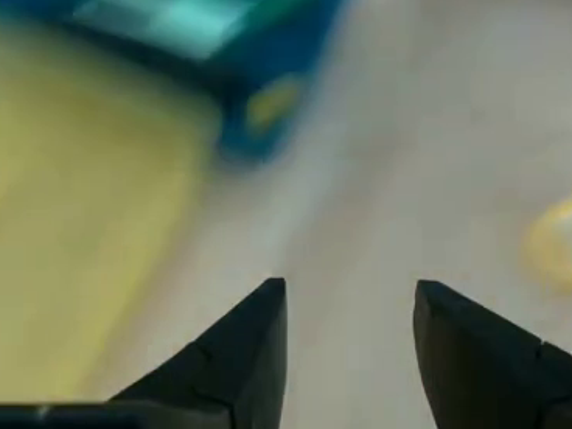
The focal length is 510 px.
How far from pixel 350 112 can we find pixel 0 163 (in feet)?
0.819

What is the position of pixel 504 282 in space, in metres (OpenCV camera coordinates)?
(0.153, 0.047, 0.349)

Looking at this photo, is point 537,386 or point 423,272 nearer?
point 537,386

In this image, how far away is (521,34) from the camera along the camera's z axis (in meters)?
0.438

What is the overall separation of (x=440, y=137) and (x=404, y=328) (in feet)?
0.503

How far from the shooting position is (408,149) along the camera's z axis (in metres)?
0.381

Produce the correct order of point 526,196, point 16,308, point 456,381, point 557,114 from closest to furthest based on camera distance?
1. point 456,381
2. point 16,308
3. point 526,196
4. point 557,114

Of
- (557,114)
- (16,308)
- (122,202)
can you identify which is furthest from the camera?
(557,114)

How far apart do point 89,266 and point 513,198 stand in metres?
0.305

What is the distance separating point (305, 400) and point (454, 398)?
0.788 feet

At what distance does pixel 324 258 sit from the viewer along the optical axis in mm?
341

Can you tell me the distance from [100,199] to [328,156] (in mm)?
162

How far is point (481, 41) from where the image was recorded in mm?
430

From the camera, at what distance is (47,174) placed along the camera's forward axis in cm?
34.1

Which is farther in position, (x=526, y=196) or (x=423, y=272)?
(x=526, y=196)

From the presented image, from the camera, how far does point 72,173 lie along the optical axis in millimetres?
344

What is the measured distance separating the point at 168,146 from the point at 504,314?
0.260m

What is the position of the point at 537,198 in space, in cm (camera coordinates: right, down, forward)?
(19.2, -1.2, 37.8)

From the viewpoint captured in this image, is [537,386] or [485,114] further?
[485,114]

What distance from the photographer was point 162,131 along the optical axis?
0.351 meters

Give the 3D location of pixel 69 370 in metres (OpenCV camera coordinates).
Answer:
(-0.127, 0.092, 0.299)

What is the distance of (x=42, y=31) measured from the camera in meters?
0.313

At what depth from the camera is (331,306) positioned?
330mm
